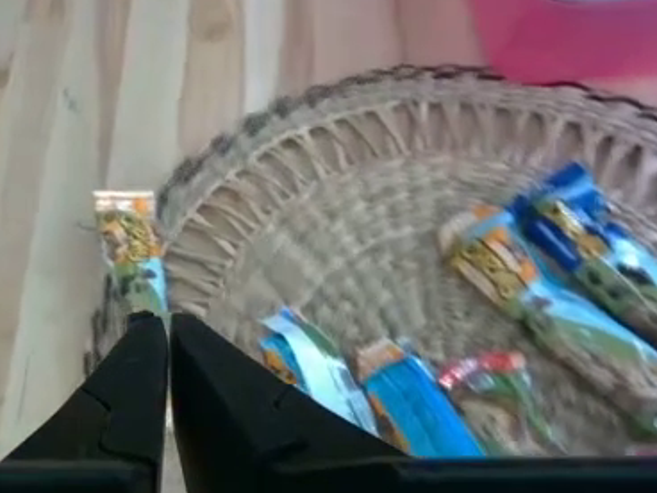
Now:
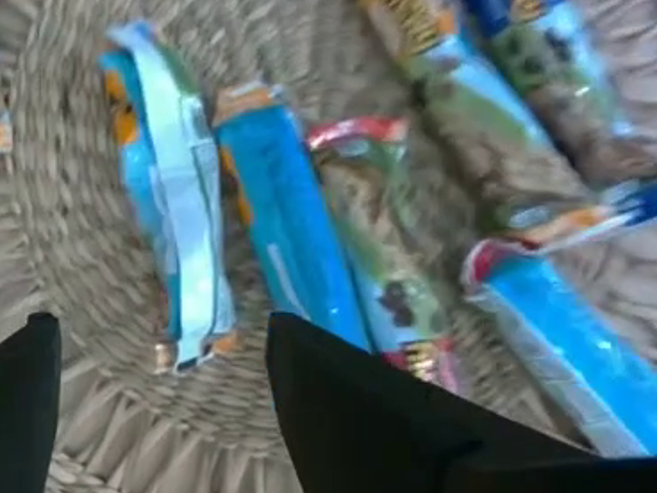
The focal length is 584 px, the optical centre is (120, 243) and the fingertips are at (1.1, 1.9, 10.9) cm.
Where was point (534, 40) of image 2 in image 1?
[610, 271]
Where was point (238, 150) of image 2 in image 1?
[384, 398]
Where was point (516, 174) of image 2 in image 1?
[641, 385]
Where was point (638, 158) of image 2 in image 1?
out of view
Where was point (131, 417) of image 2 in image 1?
out of view
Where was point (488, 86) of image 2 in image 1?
[583, 315]
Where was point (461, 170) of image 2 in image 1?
[590, 385]
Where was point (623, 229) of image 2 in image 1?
out of view
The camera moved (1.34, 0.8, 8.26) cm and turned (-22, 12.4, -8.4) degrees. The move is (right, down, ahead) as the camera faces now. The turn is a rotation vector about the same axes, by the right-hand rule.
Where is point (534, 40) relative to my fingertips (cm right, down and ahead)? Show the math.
Same point in image 1: (610, 271)
Lens distortion: small
Without the rotation = (610, 271) rotated by (22, -12.4, 8.4) degrees = (444, 109)
Shift in x = 444 − 534 = -90 px
Pixels from centre = 444 − 120 = 324 px
Depth = (focal length × move right − pixels from centre × move ahead) / shift = (584 × 1.34 − 324 × 8.26) / (-90) = (782.56 − 2676.24) / (-90) = -1893.68 / (-90) = 21.0 cm
Right of the camera ≈ 15.1 cm
Down from the camera ≈ -7.4 cm
From the fingertips = (right, down, depth) − fingertips = (15.1, -7.4, 21.0) − (1.1, 1.9, 10.9) = (14.0, -9.3, 10.1) cm
Between the fingers? no
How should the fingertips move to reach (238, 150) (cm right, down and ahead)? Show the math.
Same point in image 1: (384, 398)
Lens distortion: small
Without the rotation = (384, 398) rotated by (22, -12.4, 8.4) degrees = (230, 192)
Shift in y = 192 − 150 = 42 px
Pixels from centre = 192 − 243 = -51 px
Depth = (focal length × move down − pixels from centre × move ahead) / shift = (584 × 0.8 − (-51) × 8.26) / 42 = (467.2 − (-421.26)) / 42 = 888.46 / 42 = 21.2 cm
Right of the camera = (x − centre x) × depth / focal length = (238 − 120) × 21.2 / 584 = 4.3 cm
Down from the camera = (y − centre y) × depth / focal length = (150 − 243) × 21.2 / 584 = -3.4 cm
From the fingertips = (right, down, depth) − fingertips = (4.3, -3.4, 21.2) − (1.1, 1.9, 10.9) = (3.2, -5.3, 10.3) cm
Between the fingers? no
